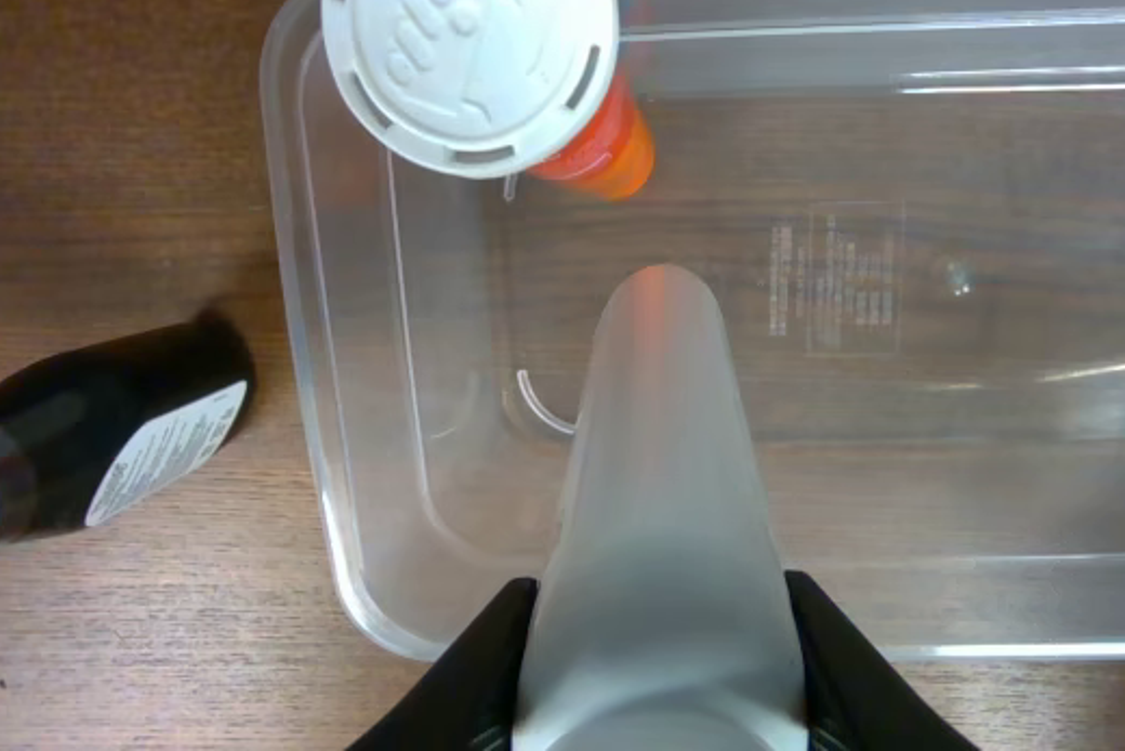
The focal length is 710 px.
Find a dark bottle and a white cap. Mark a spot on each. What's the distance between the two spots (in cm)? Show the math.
Dark bottle: at (109, 418), depth ≈ 17.6 cm
White cap: at (470, 50), depth ≈ 7.8 cm
Difference across the image ≈ 12.9 cm
Depth difference = 17.6 - 7.8 = 9.8 cm
Total distance = √(difference across the image² + depth difference²) = √(12.9² + 9.8²) = 16.2 cm
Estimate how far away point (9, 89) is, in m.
0.217
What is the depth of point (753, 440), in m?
0.238
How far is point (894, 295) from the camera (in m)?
0.225
